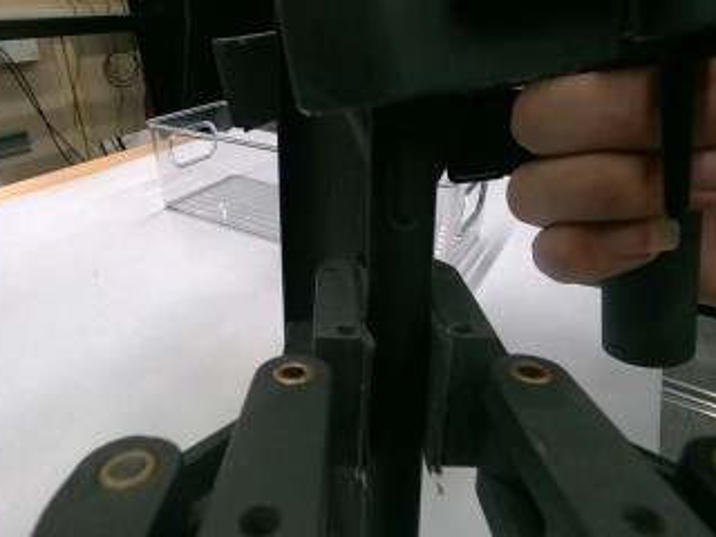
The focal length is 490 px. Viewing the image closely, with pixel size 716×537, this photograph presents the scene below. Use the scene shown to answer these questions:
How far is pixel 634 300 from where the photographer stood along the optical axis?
0.497 feet

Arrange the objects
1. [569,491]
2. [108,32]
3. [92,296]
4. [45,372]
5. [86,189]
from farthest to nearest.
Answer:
[108,32] > [86,189] > [92,296] > [45,372] > [569,491]

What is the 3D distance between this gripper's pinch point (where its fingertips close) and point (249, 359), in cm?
15.3

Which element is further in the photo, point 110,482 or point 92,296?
point 92,296

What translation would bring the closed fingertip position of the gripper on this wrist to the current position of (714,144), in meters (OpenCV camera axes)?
(0.082, -0.038, 0.007)

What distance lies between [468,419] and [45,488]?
0.180 meters

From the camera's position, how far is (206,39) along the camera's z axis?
4.289 feet

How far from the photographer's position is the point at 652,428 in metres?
0.222

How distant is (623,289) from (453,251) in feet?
0.558

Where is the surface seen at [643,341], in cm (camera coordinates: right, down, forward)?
(8.9, 2.3, 15.5)

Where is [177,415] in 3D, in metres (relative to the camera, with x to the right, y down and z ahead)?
(-0.081, 0.066, 0.214)

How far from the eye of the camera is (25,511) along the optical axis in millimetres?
171

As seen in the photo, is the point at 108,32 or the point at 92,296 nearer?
the point at 92,296

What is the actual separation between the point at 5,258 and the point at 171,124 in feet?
0.510

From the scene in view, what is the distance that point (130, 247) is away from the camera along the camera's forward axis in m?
0.347

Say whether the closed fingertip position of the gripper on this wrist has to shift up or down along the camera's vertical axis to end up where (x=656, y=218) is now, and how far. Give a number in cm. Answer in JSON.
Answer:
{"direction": "up", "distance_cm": 2.1}

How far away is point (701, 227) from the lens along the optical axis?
14.9 cm

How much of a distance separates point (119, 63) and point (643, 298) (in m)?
1.768

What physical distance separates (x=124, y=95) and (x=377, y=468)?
1.801m

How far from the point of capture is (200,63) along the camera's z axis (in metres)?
1.341

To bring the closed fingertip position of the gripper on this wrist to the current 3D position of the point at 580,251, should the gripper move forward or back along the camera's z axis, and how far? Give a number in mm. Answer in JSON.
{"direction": "forward", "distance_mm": 31}

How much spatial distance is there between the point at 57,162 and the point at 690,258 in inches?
66.61

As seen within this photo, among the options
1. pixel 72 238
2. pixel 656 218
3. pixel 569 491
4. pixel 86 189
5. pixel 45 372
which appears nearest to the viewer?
pixel 569 491

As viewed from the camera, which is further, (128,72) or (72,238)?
(128,72)

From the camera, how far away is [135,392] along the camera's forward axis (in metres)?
0.225

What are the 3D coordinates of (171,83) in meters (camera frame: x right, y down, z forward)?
(-0.543, -0.535, 1.378)

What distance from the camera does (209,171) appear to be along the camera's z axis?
1.195 ft
